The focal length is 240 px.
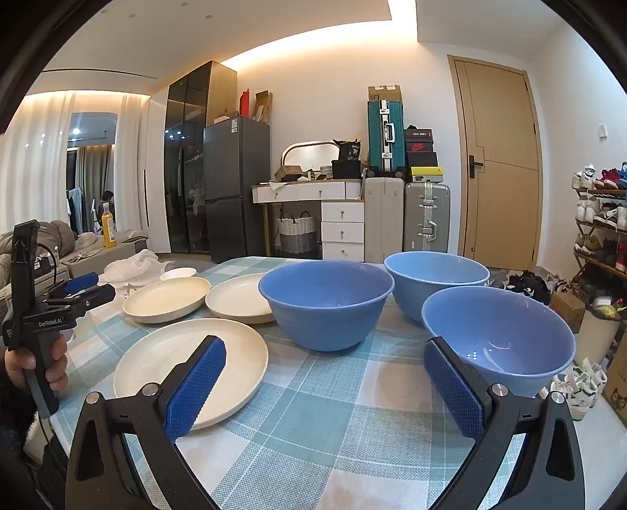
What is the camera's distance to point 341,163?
2.004m

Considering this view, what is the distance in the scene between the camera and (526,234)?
79.77 inches

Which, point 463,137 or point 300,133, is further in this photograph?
point 300,133

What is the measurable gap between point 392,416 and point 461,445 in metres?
0.083

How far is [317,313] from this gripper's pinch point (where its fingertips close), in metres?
0.124

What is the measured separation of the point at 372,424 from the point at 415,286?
191 millimetres

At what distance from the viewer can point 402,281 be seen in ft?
1.081

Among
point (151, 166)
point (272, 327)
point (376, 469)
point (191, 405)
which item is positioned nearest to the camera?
point (191, 405)

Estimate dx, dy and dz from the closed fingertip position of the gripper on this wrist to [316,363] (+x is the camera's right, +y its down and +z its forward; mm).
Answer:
(-11, 85, 171)

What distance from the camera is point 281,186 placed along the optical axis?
2.175 meters

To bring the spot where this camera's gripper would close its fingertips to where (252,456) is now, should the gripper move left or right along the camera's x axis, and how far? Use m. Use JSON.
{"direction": "left", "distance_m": 0.066}

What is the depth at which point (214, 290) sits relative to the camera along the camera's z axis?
1.542 feet

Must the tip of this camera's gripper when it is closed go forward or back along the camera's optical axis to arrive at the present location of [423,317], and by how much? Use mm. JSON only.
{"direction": "forward", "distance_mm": 86}

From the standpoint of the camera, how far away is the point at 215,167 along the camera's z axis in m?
2.269

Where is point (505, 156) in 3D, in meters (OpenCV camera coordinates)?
(2.026, -1.274, 1.878)

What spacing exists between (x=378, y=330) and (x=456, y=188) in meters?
2.460

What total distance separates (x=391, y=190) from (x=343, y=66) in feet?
5.844

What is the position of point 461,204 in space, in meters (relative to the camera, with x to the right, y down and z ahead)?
(1.492, -0.717, 2.221)

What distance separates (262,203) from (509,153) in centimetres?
282.0

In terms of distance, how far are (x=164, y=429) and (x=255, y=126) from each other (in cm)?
282.2

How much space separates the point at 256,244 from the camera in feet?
8.411

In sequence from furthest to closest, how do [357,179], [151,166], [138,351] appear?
[151,166] > [357,179] > [138,351]

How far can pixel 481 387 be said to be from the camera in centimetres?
6.3

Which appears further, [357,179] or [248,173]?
[248,173]

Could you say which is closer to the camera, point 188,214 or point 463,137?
point 463,137

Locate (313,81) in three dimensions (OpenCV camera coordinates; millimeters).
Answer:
(-123, -2283, 2223)

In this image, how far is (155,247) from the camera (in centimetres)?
307.6
